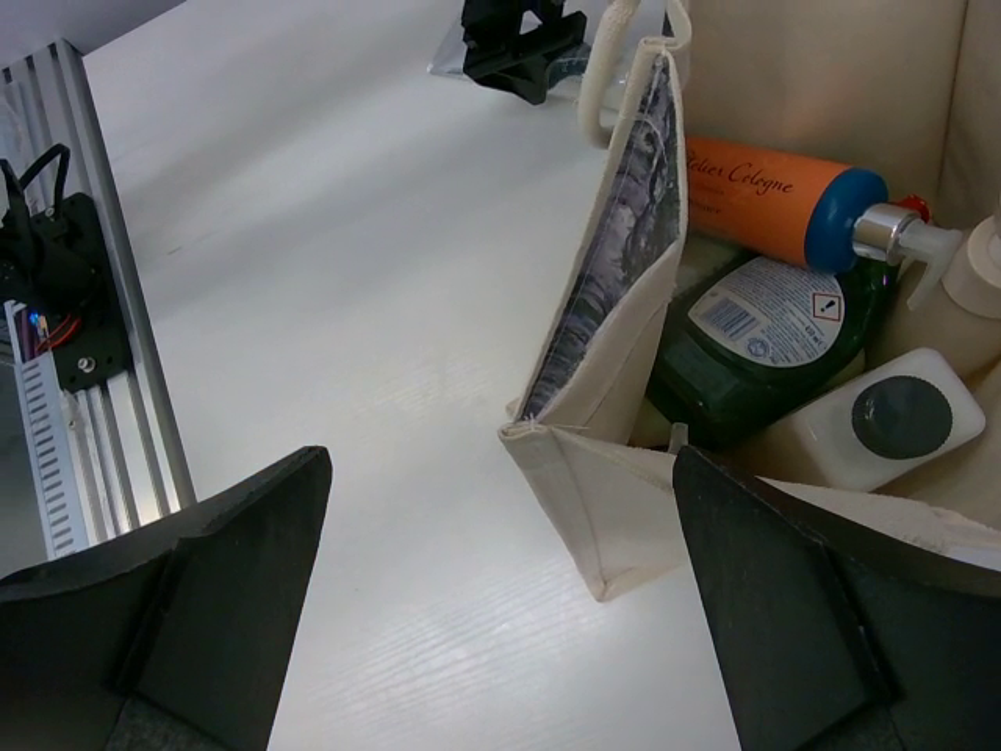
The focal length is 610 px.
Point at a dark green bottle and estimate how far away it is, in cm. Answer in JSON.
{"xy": [751, 344], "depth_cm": 34.0}
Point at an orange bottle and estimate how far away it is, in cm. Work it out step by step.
Position in the image: (767, 196)
Opposite edges: (798, 265), (832, 164)
Size in pixels = sqrt((832 - 798)^2 + (265 - 164)^2) = 107 px
Real size: about 5.4 cm
Distance = focal length * real size / size in pixels = 610 * 5.4 / 107 = 30.8 cm
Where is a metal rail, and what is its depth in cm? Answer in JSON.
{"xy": [139, 319], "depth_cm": 56.1}
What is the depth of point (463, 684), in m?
0.44
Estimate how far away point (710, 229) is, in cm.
37.8
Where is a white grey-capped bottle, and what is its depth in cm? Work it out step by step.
Position in the image: (876, 423)
Opposite edges: (837, 390), (883, 484)
Size in pixels = sqrt((883 - 837)^2 + (484 - 390)^2) = 105 px
Real size: about 4.6 cm
Distance = focal length * real size / size in pixels = 610 * 4.6 / 105 = 26.7 cm
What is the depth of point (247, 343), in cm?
53.5
